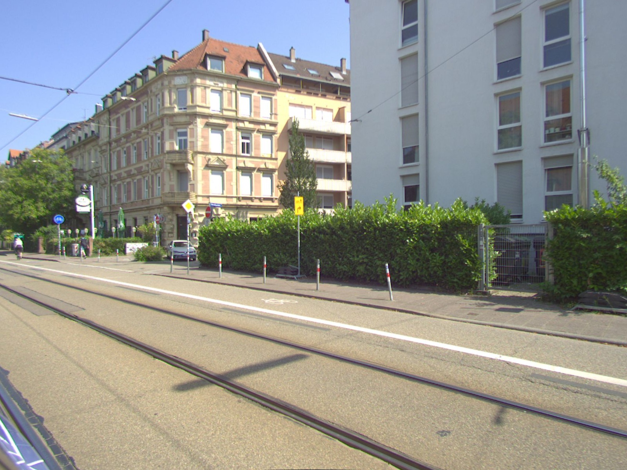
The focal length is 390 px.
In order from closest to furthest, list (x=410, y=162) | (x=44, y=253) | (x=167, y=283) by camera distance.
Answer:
(x=167, y=283) < (x=410, y=162) < (x=44, y=253)

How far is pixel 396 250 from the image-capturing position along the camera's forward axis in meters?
11.6

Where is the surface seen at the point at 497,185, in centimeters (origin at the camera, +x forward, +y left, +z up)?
(1535, -724, 189)

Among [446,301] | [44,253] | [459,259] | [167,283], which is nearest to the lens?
[446,301]

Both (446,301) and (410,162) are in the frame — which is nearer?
(446,301)

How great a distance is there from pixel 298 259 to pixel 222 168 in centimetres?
2247

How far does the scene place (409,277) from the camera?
11.1 m

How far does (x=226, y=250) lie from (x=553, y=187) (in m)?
13.3

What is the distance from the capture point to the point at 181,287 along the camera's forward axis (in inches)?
539

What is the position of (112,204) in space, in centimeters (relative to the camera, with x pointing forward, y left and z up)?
(4334, 2227, 332)

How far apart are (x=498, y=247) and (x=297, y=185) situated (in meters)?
27.2

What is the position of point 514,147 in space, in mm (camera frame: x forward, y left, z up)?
(15091, -7774, 3283)

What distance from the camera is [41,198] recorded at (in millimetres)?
41579

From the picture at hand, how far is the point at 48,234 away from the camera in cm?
3917

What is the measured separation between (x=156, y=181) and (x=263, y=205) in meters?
10.0

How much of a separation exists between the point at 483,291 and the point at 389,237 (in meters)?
3.08

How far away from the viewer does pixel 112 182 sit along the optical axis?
4321 centimetres

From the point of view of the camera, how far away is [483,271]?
994cm

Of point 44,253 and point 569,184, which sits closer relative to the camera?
point 569,184

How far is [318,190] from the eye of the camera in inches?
1482

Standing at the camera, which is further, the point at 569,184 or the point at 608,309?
the point at 569,184

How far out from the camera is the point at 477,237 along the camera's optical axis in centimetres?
1010

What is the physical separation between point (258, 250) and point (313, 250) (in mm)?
3069
